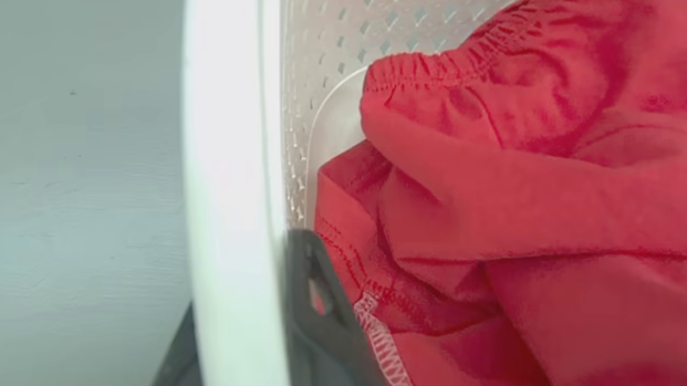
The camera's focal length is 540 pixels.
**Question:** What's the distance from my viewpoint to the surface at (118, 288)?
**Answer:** 32.3 cm

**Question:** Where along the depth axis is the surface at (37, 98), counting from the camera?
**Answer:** 33.8 cm

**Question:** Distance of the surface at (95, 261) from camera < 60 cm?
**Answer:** Yep

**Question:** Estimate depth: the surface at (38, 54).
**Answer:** 34.4 cm

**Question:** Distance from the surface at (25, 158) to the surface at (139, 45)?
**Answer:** 10.8 cm

